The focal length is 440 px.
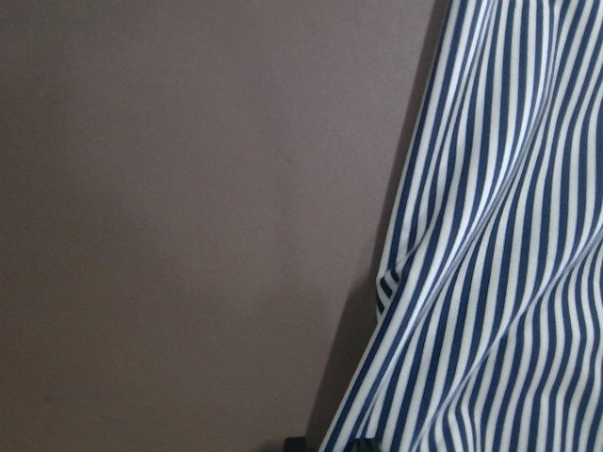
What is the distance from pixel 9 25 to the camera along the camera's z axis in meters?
0.16

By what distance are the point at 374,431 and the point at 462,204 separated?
4.00 inches

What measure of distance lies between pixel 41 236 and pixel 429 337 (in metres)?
0.16

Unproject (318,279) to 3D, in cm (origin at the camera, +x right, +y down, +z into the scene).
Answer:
(0.7, 2.1, 18.0)

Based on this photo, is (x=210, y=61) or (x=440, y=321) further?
(x=440, y=321)

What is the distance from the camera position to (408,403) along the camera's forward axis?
0.18m

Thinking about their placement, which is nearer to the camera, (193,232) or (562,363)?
(193,232)

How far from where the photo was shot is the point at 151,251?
167 millimetres

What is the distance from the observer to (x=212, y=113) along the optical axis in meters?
0.17

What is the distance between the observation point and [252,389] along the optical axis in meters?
0.18

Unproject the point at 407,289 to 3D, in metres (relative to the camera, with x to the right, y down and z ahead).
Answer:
(0.044, 0.025, 0.181)

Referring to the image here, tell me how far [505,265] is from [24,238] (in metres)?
0.20

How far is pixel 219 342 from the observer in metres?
0.17

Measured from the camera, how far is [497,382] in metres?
0.20

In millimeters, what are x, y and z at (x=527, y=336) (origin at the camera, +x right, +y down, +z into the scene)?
(102, 49, 199)

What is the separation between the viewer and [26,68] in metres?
0.16

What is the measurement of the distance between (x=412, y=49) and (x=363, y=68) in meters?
0.03

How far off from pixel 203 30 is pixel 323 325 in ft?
0.41

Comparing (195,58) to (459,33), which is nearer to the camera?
(195,58)

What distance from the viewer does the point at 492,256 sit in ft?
0.65

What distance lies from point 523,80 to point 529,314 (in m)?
0.10
